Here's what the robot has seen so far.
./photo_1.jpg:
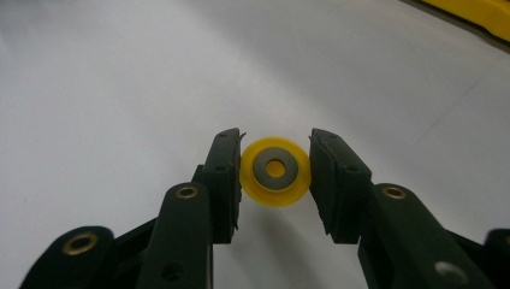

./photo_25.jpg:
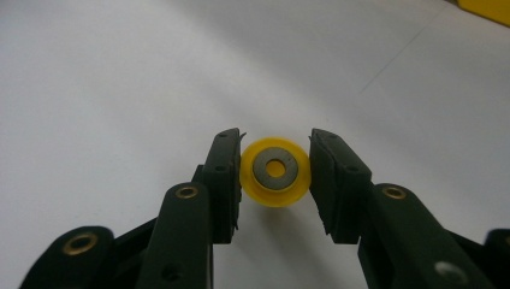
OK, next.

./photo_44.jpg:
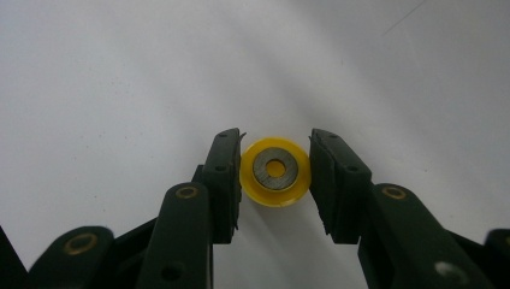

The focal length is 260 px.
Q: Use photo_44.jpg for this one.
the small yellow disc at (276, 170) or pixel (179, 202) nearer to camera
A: pixel (179, 202)
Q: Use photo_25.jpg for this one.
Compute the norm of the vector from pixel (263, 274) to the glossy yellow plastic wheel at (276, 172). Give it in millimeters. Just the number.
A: 53
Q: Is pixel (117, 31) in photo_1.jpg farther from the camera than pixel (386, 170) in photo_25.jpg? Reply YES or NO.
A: YES.
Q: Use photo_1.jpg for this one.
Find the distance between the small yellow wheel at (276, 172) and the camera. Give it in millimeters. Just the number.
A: 89
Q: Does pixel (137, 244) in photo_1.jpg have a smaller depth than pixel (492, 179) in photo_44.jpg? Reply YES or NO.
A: YES.
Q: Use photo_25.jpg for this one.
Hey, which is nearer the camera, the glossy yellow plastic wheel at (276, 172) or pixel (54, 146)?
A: glossy yellow plastic wheel at (276, 172)
